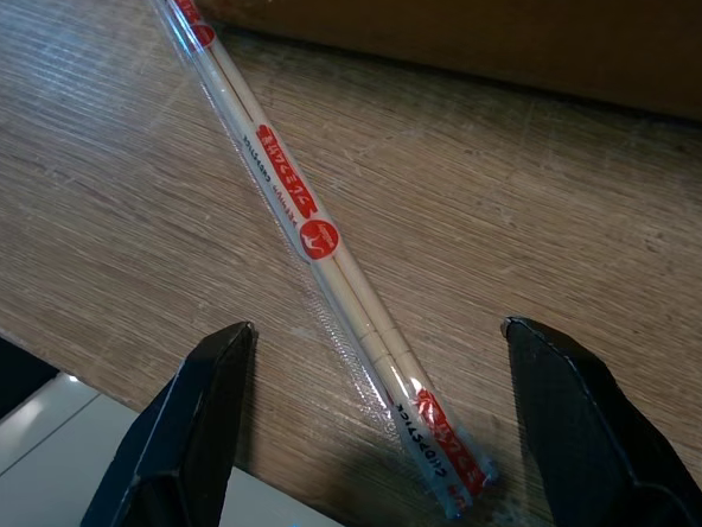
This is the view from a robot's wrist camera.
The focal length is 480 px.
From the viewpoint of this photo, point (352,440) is ten centimetres away.
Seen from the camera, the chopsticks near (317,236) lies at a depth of twelve centimetres.
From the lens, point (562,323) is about eleven centimetres away.
